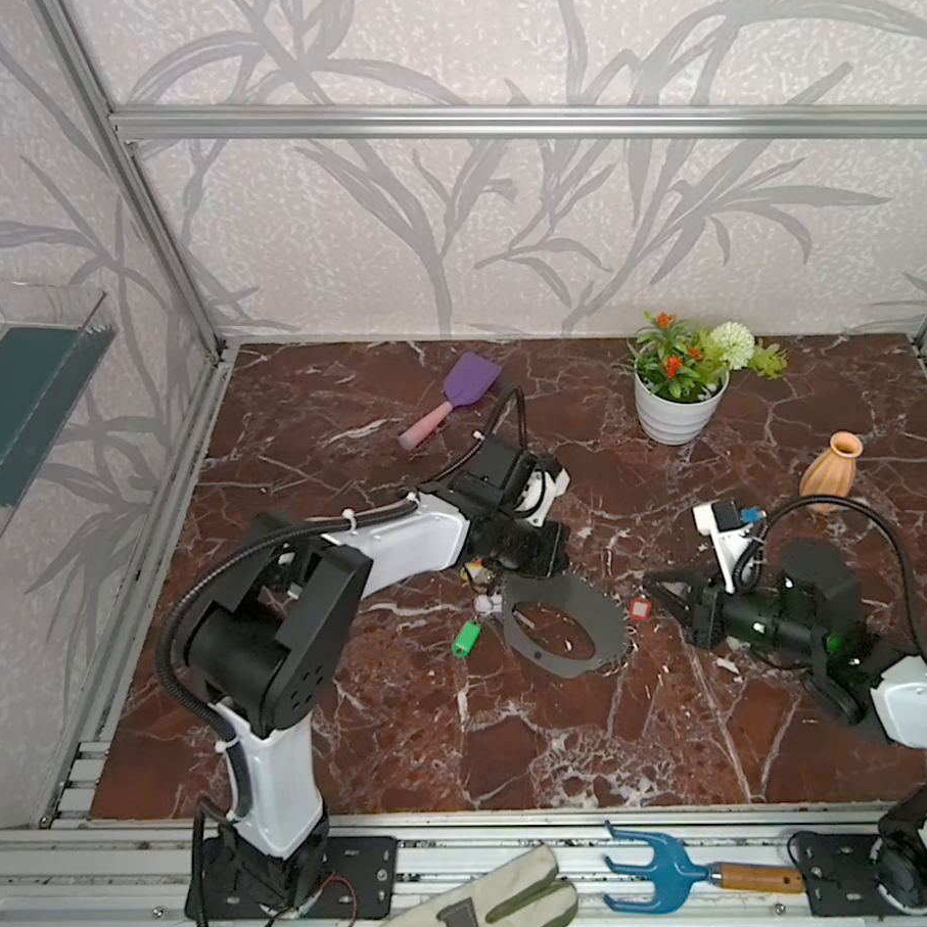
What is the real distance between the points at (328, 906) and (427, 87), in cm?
91.5
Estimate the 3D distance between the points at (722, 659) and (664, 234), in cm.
60.7
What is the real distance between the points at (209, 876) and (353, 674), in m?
0.23
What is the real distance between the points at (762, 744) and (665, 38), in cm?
82.8
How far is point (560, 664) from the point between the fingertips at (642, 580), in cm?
16.0
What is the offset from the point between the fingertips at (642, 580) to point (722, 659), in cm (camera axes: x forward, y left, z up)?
6.7, -10.4, -11.0
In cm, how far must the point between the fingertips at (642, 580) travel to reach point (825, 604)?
21.7
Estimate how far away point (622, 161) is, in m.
1.03
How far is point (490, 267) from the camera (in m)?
1.16
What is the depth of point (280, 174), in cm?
103.8
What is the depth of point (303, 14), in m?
0.88
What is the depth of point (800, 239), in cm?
113.5
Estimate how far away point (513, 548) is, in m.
0.82
